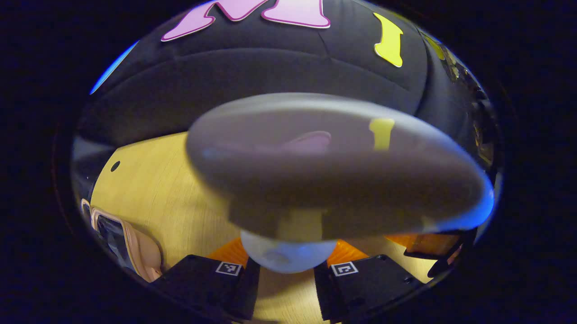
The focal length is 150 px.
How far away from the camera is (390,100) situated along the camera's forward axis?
381 mm

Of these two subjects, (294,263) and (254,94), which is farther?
(254,94)

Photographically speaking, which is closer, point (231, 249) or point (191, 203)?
point (231, 249)

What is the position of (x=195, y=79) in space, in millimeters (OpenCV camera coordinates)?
(-210, -212, 211)

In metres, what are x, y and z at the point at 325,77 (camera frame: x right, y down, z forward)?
(0.082, -0.245, 0.292)

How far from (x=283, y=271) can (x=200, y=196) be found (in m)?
0.191

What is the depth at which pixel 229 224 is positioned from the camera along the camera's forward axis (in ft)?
0.569

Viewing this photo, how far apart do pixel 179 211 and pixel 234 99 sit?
291 millimetres

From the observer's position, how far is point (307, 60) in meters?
0.244

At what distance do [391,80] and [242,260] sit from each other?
0.576 meters

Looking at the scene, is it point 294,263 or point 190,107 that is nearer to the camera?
point 294,263

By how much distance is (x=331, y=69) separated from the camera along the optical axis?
0.271 meters

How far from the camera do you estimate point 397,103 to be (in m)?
0.396

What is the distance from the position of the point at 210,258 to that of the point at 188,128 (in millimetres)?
391

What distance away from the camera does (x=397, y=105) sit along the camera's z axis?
404 mm

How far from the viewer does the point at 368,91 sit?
0.342 m

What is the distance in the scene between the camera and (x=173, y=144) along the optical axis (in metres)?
0.287

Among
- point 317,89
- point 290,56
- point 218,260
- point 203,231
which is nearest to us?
point 218,260

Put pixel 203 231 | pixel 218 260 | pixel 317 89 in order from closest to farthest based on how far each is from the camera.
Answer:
pixel 218 260
pixel 203 231
pixel 317 89

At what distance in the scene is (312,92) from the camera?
1.064ft

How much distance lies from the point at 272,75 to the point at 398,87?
433mm

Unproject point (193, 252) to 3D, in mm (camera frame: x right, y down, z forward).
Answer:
(-132, 133, 125)
